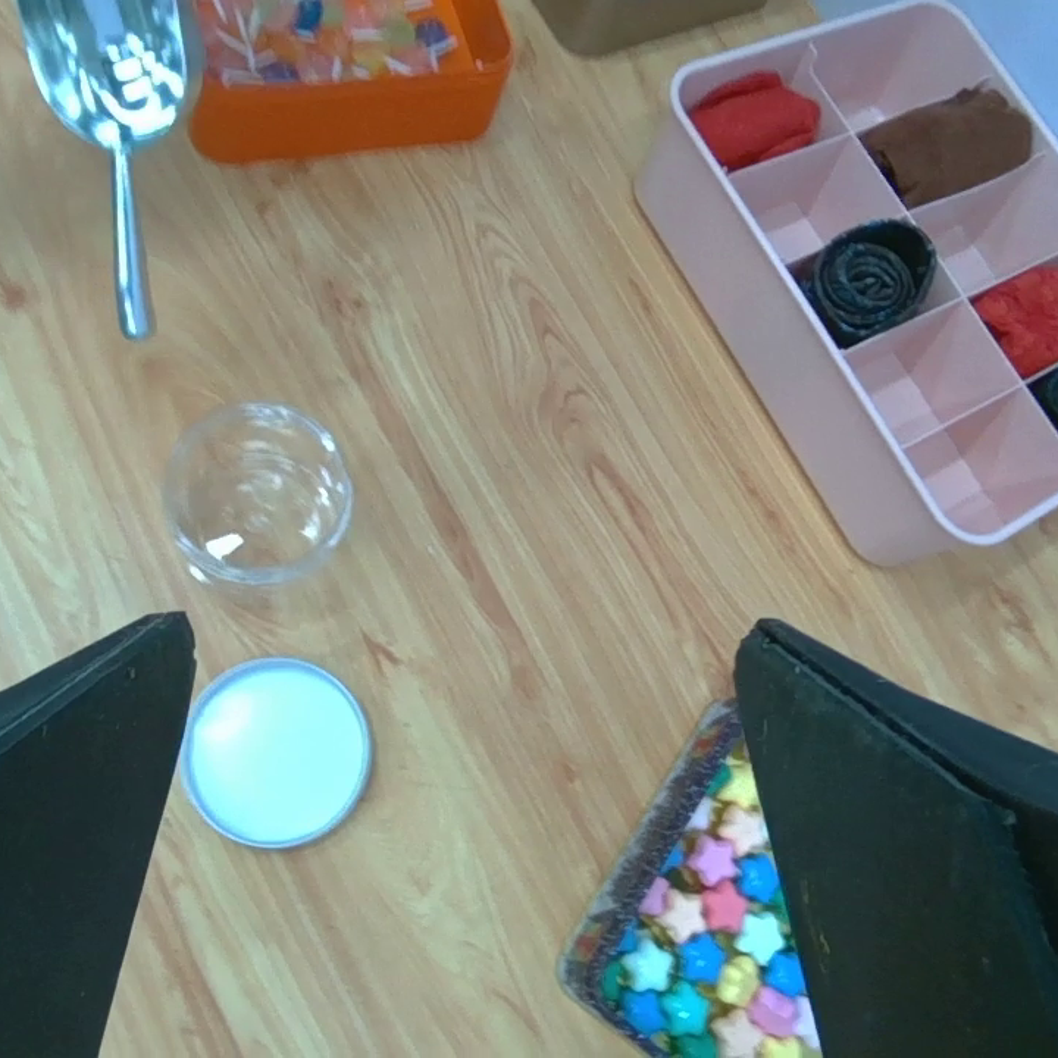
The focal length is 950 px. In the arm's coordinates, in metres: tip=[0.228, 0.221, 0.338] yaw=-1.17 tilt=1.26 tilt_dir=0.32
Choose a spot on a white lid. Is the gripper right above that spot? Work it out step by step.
White lid: pixel (275, 739)
Where the gripper would land: (301, 802)
Gap right in the picture ≈ -0.013 m
Gap up in the picture ≈ 0.027 m
Picture right, in the arm's axes = (cos(yaw), sin(yaw)) = (cos(-1.17), sin(-1.17)) = (0.390, -0.921)
Picture up, in the arm's axes = (-sin(yaw), cos(yaw)) = (0.921, 0.390)
Move = gap right × picture right + gap up × picture up = -0.013 × (0.390, -0.921) + 0.027 × (0.921, 0.390) = (0.020, 0.023) m
Goal = tip + move = (0.228, 0.221) + (0.020, 0.023) = (0.248, 0.244) m
Length of the move = √(0.020² + 0.023²) = 0.030 m
Lined up (within 0.02 m)? 0.030 ≥ 0.02, so no
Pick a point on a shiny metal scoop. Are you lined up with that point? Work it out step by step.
Shiny metal scoop: pixel (112, 49)
Where the gripper would land: (301, 802)
Gap right in the picture ≈ -0.088 m
Gap up in the picture ≈ 0.206 m
Picture right, in the arm's axes = (cos(yaw), sin(yaw)) = (cos(-1.17), sin(-1.17)) = (0.390, -0.921)
Picture up, in the arm's axes = (-sin(yaw), cos(yaw)) = (0.921, 0.390)
Move = gap right × picture right + gap up × picture up = -0.088 × (0.390, -0.921) + 0.206 × (0.921, 0.390) = (0.155, 0.161) m
Goal = tip + move = (0.228, 0.221) + (0.155, 0.161) = (0.383, 0.382) m
Length of the move = √(0.155² + 0.161²) = 0.223 m
Lined up (within 0.02 m)? 0.223 ≥ 0.02, so no
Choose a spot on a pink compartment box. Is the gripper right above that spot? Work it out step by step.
Pink compartment box: pixel (902, 482)
Where the gripper would land: (301, 802)
Gap right in the picture ≈ 0.288 m
Gap up in the picture ≈ 0.155 m
Picture right, in the arm's axes = (cos(yaw), sin(yaw)) = (cos(-1.17), sin(-1.17)) = (0.390, -0.921)
Picture up, in the arm's axes = (-sin(yaw), cos(yaw)) = (0.921, 0.390)
Move = gap right × picture right + gap up × picture up = 0.288 × (0.390, -0.921) + 0.155 × (0.921, 0.390) = (0.255, -0.205) m
Goal = tip + move = (0.228, 0.221) + (0.255, -0.205) = (0.483, 0.016) m
Length of the move = √(0.255² + (-0.205)²) = 0.327 m
Lined up (within 0.02 m)? 0.327 ≥ 0.02, so no
